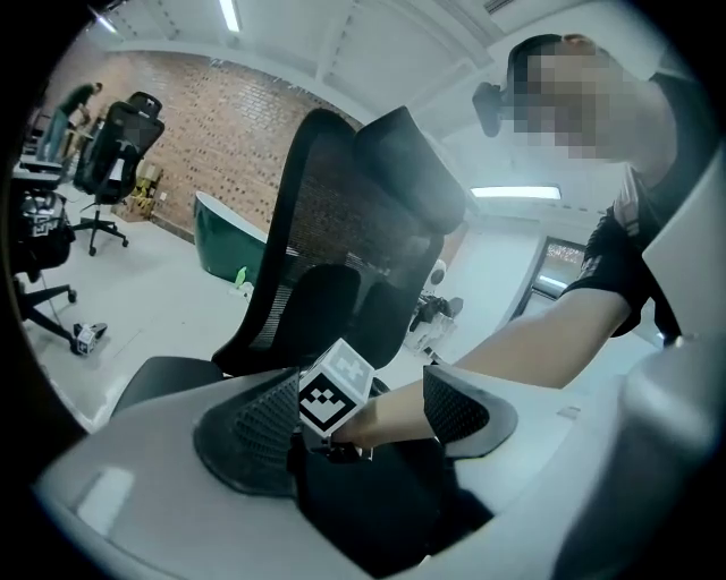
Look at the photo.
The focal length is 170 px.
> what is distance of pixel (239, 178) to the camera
158.2 cm
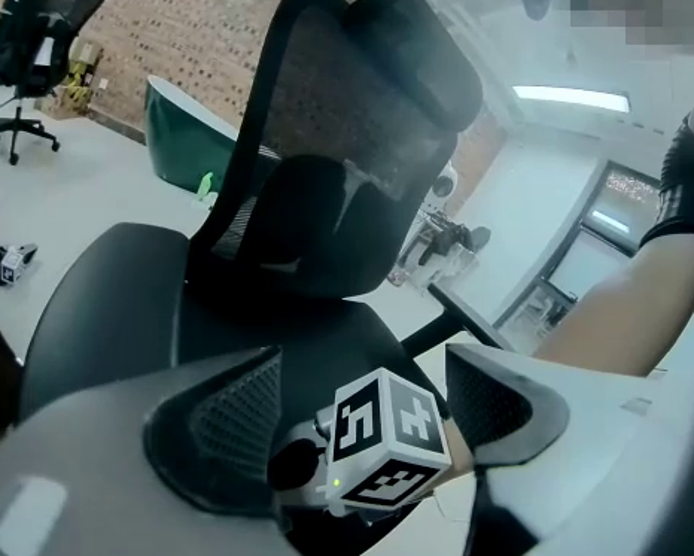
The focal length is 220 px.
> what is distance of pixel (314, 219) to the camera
41.4 cm
